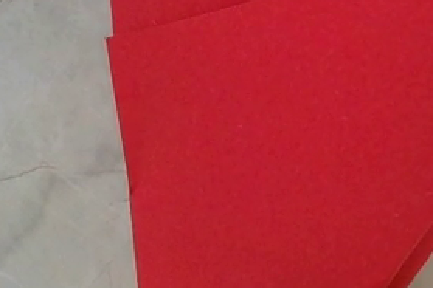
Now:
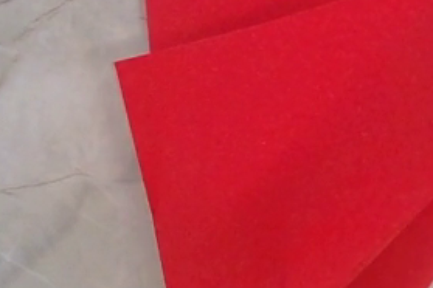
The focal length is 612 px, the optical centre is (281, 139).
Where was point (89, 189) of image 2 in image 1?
[55, 183]
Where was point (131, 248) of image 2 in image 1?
[99, 246]
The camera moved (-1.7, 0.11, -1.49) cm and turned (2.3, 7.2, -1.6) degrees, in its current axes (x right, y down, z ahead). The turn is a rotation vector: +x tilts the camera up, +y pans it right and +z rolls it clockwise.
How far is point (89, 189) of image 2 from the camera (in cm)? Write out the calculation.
In image 1: (55, 183)
Lens distortion: small
Corrected for the turn = (55, 183) rotated by (-2.3, -7.2, 1.6) degrees = (-40, 203)
Parallax in x = -40 - 89 = -129 px
Pixels from centre = -40 - 281 = -321 px
Depth = (focal length × move right - pixels from centre × move ahead) / parallax = (612 × (-1.7) - (-321) × (-1.49)) / (-129) = (-1040.4 - 478.29) / (-129) = -1518.69 / (-129) = 11.8 cm
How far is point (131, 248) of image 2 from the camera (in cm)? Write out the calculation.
In image 1: (99, 246)
Lens distortion: small
Corrected for the turn = (99, 246) rotated by (-2.3, -7.2, 1.6) degrees = (6, 271)
Parallax in x = 6 - 131 = -125 px
Pixels from centre = 6 - 281 = -275 px
Depth = (focal length × move right - pixels from centre × move ahead) / parallax = (612 × (-1.7) - (-275) × (-1.49)) / (-125) = (-1040.4 - 409.75) / (-125) = -1450.15 / (-125) = 11.6 cm
